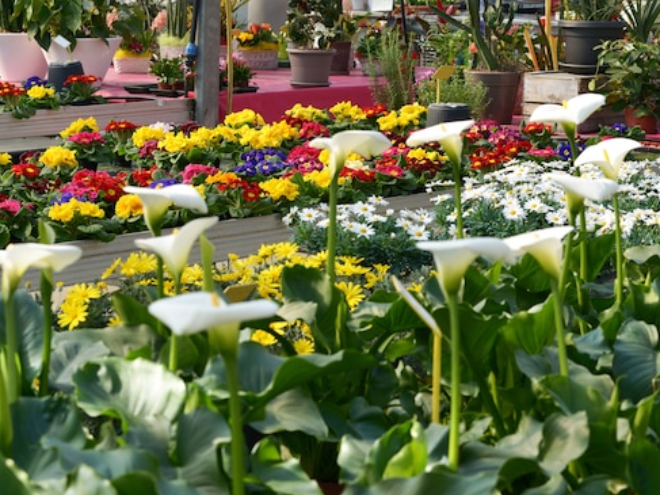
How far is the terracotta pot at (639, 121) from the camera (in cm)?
754.3
